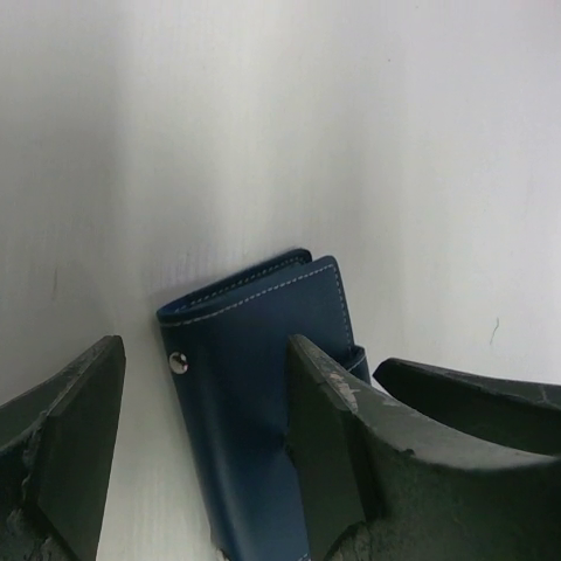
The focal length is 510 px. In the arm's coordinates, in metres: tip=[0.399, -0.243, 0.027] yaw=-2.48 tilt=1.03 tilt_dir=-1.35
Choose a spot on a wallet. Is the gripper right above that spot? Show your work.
Wallet: pixel (230, 324)
Spot straight below the gripper: (192, 343)
Offset right in the image ~ 0.014 m
Offset up in the image ~ 0.005 m
Image right, in the arm's axes = (cos(yaw), sin(yaw)) = (cos(-2.48), sin(-2.48)) = (-0.789, -0.614)
Image up, in the arm's axes = (-sin(yaw), cos(yaw)) = (0.614, -0.789)
Move = offset right * image right + offset up * image up = 0.014 * (-0.789, -0.614) + 0.005 * (0.614, -0.789) = (-0.008, -0.013) m
Target = tip + move = (0.399, -0.243) + (-0.008, -0.013) = (0.391, -0.256) m
Length of the move = sqrt((-0.008)**2 + (-0.013)**2) = 0.015 m
Lined up (within 0.02 m)? 0.015 < 0.02, so yes
